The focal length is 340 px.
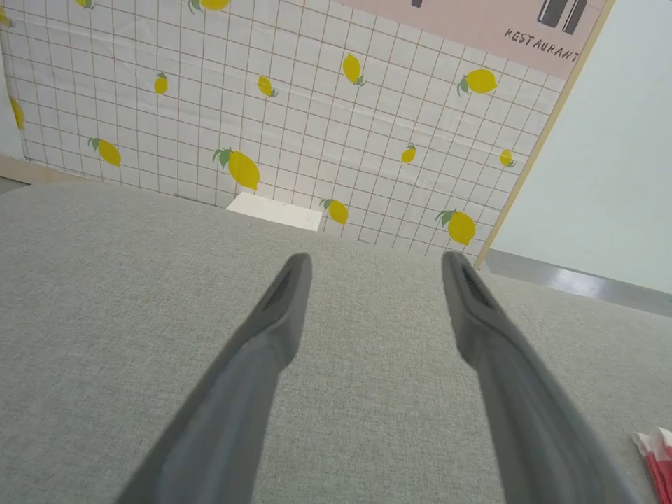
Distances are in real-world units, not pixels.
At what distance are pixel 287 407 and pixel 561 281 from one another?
50.64 inches

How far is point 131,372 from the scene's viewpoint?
21.0cm

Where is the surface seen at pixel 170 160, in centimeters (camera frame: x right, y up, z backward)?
(-42.2, 23.4, -89.1)

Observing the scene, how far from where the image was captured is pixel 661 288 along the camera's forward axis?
116.6cm

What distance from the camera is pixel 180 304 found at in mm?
262

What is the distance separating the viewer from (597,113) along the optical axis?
887 mm

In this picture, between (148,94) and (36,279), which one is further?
(148,94)

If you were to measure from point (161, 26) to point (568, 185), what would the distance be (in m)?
1.158

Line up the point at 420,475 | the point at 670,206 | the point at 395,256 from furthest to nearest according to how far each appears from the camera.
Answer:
the point at 670,206 → the point at 395,256 → the point at 420,475

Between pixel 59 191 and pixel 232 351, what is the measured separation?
42.3cm

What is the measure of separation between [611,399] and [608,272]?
116.0 cm

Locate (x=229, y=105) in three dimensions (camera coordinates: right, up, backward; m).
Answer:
(-0.249, 0.343, -0.802)

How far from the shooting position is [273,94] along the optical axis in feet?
2.560

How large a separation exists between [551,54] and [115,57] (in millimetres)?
962

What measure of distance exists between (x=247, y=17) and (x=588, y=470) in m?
0.864

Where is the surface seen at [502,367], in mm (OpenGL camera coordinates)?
(35, -24, -70)

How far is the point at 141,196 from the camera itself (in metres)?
0.403

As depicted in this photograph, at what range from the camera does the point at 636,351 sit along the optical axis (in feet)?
1.115

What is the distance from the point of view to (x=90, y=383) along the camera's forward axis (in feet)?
0.656

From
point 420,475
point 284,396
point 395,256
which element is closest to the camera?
point 420,475

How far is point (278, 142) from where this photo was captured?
839 mm

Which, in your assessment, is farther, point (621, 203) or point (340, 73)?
point (621, 203)
